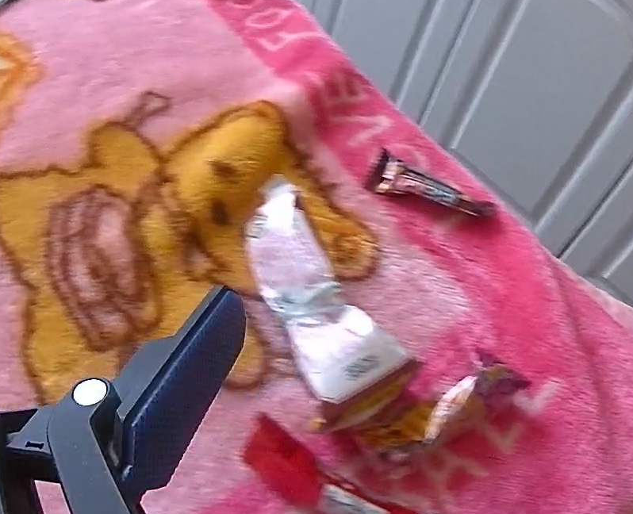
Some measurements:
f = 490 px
In camera coordinates, the spot at (307, 477) has a depth of 175 mm.
The photo places the spot at (615, 262) at a depth of 759 mm.
The camera's distance to the spot at (617, 274) is greater than its distance to the spot at (630, 502) by 571 mm.
From the spot at (307, 477) to the spot at (630, 502) it is 169 mm.
The vector from the spot at (64, 285) to the spot at (615, 262) has a length of 847 mm.
